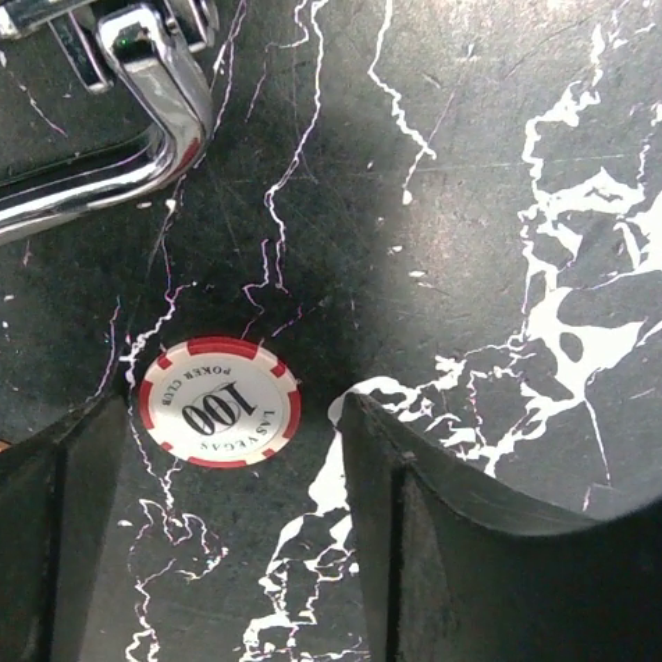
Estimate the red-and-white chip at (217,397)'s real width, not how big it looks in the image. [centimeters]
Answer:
Something like 4 centimeters.
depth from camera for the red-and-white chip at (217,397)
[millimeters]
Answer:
I'd estimate 148 millimeters.
